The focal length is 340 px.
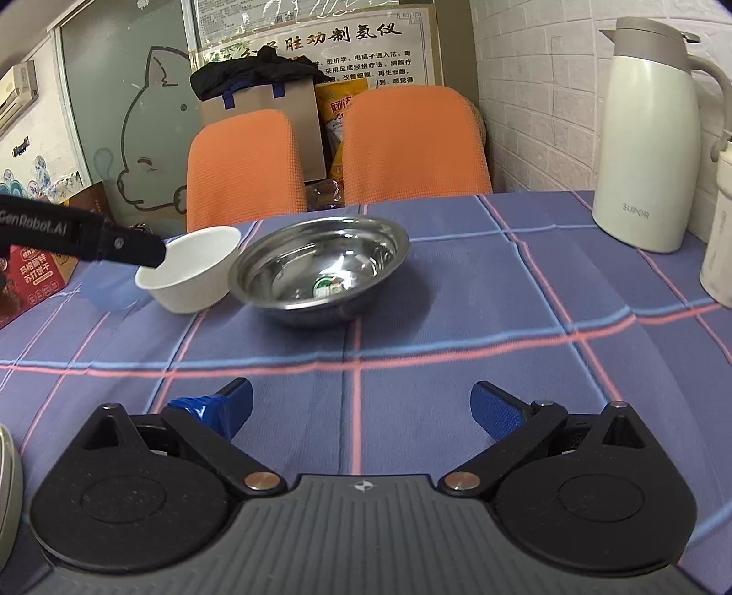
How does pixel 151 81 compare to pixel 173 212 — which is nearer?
pixel 151 81

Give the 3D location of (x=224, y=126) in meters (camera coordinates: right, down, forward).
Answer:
(-0.382, -0.466, 0.790)

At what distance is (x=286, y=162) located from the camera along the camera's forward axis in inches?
30.94

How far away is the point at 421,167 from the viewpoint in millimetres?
814

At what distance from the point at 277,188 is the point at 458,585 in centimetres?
87.2

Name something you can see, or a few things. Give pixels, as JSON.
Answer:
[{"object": "red snack box", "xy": [32, 274]}, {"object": "white bowl", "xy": [192, 270]}]

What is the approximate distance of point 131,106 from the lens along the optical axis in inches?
43.98

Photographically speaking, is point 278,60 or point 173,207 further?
point 173,207

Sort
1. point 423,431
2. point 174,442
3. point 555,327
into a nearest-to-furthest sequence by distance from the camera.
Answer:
1. point 174,442
2. point 423,431
3. point 555,327

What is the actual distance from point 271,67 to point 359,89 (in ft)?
1.089

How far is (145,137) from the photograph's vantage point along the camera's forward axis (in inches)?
47.77

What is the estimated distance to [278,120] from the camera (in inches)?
30.13

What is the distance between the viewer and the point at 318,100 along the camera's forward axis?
106.6cm

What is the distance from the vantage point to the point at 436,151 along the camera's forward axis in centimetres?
79.9

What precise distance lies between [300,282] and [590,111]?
603mm

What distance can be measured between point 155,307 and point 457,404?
313 mm

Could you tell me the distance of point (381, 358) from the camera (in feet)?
0.740

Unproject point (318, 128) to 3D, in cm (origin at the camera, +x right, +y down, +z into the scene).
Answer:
(-15.6, -55.9, 102.7)
